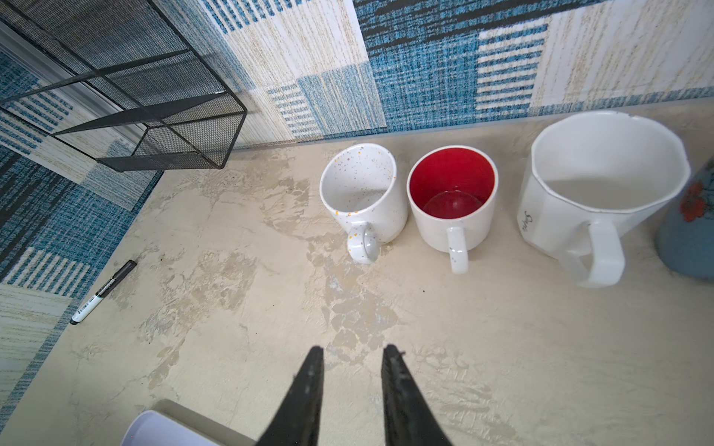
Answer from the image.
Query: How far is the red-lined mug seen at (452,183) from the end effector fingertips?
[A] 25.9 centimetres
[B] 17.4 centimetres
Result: A
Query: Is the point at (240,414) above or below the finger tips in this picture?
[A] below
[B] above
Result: A
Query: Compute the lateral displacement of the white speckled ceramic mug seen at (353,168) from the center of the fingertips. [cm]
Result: right: 0.4 centimetres
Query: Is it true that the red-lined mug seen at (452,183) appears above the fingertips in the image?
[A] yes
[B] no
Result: A
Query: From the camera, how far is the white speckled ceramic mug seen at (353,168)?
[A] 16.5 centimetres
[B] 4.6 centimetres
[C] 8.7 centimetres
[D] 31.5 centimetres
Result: D
